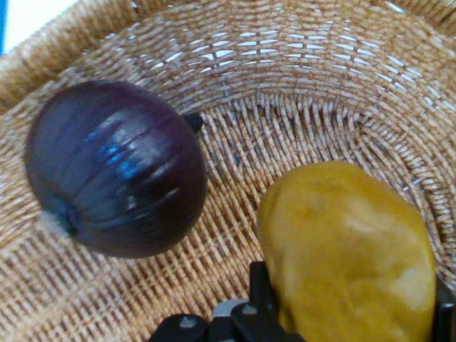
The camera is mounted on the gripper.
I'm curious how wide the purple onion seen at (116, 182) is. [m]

0.074

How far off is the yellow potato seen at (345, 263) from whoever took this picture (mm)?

147

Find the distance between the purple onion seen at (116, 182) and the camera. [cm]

19.2

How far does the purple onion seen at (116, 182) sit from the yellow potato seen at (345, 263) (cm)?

8.9

